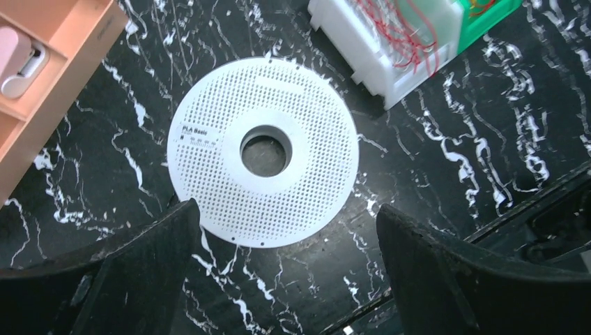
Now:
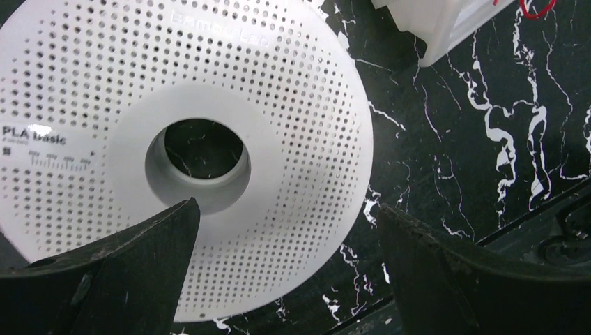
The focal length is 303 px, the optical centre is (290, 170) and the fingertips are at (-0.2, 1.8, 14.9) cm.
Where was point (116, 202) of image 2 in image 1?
[224, 165]
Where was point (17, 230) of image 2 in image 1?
[176, 177]
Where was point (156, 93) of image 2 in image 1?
[248, 112]
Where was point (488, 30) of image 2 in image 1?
[428, 94]
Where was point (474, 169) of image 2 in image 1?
[443, 181]
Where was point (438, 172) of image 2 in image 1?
[416, 181]
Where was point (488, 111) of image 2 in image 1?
[442, 141]
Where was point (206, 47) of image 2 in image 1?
[272, 93]
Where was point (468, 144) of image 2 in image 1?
[434, 163]
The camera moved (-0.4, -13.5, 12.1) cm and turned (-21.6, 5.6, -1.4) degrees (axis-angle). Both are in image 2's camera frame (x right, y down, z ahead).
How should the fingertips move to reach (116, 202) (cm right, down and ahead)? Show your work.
In image 1: (224, 165)
Lens distortion: small
With the camera's turn undone = (224, 165) rotated by (21.6, -5.6, 1.4) degrees = (186, 40)
Shift in y = 40 - 202 = -162 px
Pixels from centre = 40 - 170 = -130 px
Depth = (focal length × move down - pixels from centre × move ahead) / shift = (303 × (-13.5) - (-130) × 12.1) / (-162) = (-4090.5 - (-1573)) / (-162) = -2517.5 / (-162) = 15.5 cm
Right of the camera = (x - centre x) × depth / focal length = (116 - 290) × 15.5 / 303 = -8.9 cm
Down from the camera = (y - centre y) × depth / focal length = (202 - 170) × 15.5 / 303 = 1.6 cm
Offset = (right, down, depth) - fingertips = (-8.9, 1.6, 15.5) - (-0.2, 1.8, 14.9) = (-8.7, -0.2, 0.6) cm
Is that point where the fingertips would close? no
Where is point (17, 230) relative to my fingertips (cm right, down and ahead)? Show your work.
In image 1: (176, 177)
Lens distortion: small
With the camera's turn undone = (176, 177) rotated by (21.6, -5.6, 1.4) degrees = (132, 52)
Shift in y = 52 - 230 = -178 px
Pixels from centre = 52 - 170 = -118 px
Depth = (focal length × move down - pixels from centre × move ahead) / shift = (303 × (-13.5) - (-118) × 12.1) / (-178) = (-4090.5 - (-1427.8)) / (-178) = -2662.7 / (-178) = 15.0 cm
Right of the camera ≈ -13.7 cm
Down from the camera ≈ 3.0 cm
Offset = (right, down, depth) - fingertips = (-13.7, 3.0, 15.0) - (-0.2, 1.8, 14.9) = (-13.5, 1.2, 0.1) cm
Is that point where the fingertips would close? no
